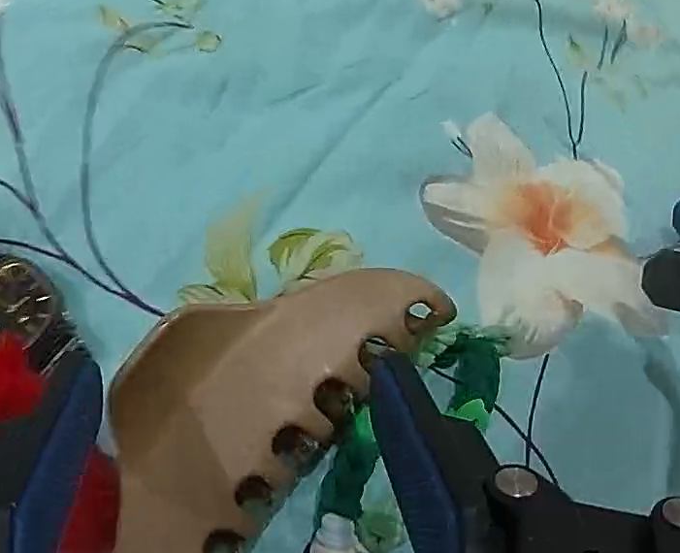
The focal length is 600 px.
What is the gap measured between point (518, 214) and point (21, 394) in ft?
0.586

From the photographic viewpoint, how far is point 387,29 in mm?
244

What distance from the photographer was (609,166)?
9.69 inches

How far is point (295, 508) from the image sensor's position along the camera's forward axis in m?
0.157

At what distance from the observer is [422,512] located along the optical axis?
0.090 metres

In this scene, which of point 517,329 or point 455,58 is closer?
point 517,329

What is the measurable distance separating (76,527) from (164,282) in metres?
0.080

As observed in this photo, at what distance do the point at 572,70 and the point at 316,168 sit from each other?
157 mm

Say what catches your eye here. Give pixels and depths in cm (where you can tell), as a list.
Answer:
- watch (12, 299): 16.1 cm
- green braided band (361, 449)

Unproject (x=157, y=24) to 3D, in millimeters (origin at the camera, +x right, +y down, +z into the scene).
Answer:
(-70, -99, 213)

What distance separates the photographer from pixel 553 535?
7.3 centimetres

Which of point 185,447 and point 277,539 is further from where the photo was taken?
point 277,539

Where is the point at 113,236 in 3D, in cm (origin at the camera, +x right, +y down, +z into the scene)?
(-7.2, -1.2, 18.2)

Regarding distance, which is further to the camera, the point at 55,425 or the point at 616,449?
the point at 616,449

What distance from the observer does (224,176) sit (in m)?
0.197

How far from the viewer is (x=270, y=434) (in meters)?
0.137

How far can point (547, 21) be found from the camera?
284mm

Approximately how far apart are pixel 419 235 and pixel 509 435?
0.074 metres
